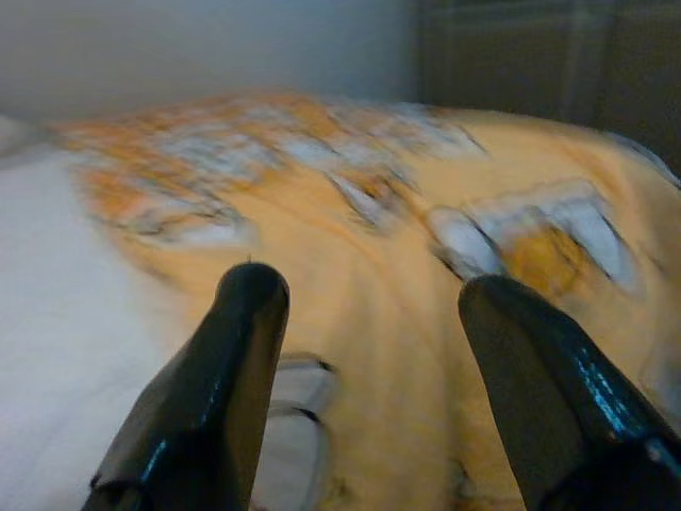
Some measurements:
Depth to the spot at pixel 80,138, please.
roughly 97.2 cm
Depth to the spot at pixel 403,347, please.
roughly 38.9 cm
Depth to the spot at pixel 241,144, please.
roughly 86.0 cm
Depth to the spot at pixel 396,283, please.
roughly 42.6 cm
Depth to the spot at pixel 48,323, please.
roughly 38.4 cm
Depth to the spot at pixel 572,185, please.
roughly 63.6 cm
